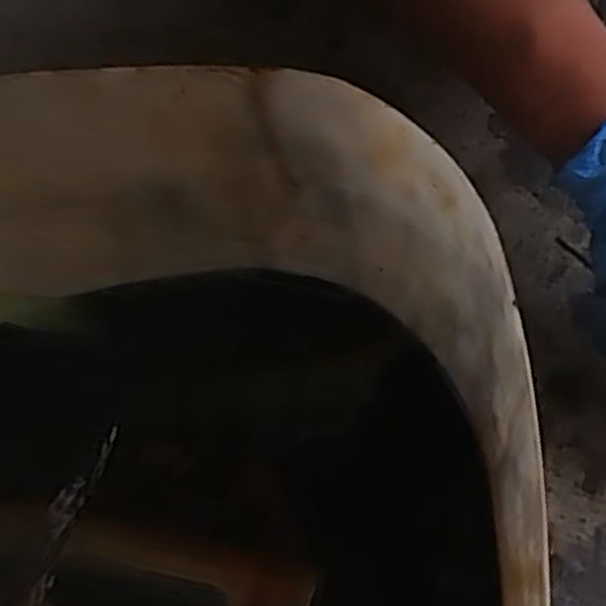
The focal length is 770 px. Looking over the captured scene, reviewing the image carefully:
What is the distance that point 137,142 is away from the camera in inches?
10.79

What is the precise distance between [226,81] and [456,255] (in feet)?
0.303

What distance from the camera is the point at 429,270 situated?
295mm

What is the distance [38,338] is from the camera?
15.07 inches

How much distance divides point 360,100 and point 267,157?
61mm

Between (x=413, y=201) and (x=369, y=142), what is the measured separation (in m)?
0.025

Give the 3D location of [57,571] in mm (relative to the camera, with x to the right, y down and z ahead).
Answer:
(-86, 95, 348)

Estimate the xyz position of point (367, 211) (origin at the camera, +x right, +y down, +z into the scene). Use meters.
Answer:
(0.025, -0.036, 0.294)

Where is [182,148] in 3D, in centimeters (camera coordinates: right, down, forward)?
(-4.0, -5.5, 27.8)

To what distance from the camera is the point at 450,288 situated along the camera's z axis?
0.282m

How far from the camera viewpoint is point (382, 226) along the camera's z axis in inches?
11.68

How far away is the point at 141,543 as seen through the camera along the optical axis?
1.151ft

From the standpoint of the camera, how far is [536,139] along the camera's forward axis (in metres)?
0.391

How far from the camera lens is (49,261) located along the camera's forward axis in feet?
1.155

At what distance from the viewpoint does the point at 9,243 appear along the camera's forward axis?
332 mm
